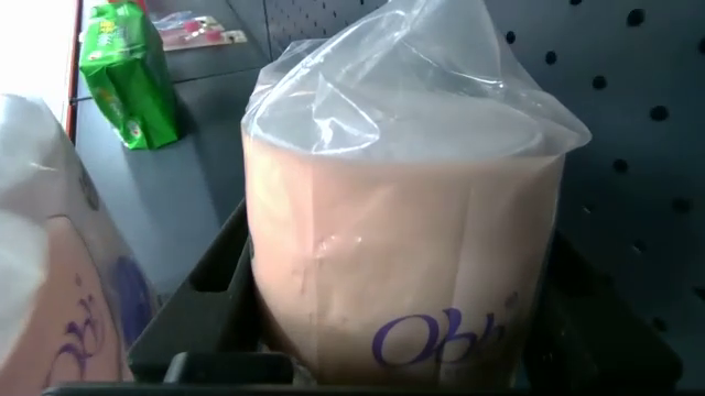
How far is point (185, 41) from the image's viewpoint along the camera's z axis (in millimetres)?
685

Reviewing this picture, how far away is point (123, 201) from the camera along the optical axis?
38.7 cm

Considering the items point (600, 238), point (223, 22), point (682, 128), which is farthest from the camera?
point (223, 22)

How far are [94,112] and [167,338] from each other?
56.5 cm

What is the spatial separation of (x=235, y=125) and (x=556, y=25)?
0.409 metres

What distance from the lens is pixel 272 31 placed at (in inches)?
23.85

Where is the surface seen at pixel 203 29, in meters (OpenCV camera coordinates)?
(-0.288, -0.344, 0.728)

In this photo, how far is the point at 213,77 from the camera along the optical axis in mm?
589

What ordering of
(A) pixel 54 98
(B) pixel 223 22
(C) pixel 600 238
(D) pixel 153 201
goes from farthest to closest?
1. (B) pixel 223 22
2. (A) pixel 54 98
3. (D) pixel 153 201
4. (C) pixel 600 238

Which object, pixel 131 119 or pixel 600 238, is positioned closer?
pixel 600 238

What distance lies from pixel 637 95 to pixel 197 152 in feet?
1.415

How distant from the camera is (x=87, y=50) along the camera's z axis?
39.5 cm

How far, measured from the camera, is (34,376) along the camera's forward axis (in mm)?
101

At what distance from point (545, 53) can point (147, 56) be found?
1.314 feet

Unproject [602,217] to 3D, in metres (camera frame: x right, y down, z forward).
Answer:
(0.125, 0.009, 0.175)

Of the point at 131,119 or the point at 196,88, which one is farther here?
the point at 196,88

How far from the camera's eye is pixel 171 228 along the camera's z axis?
36.3 centimetres

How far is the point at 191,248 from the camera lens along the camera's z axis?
0.346 m

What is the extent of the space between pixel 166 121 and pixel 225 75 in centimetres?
19.2

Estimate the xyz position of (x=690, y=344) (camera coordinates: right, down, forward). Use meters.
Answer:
(0.144, 0.061, 0.150)

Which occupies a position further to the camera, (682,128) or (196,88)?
(196,88)

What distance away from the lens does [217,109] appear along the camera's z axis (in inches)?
20.64

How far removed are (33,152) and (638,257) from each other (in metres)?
0.261
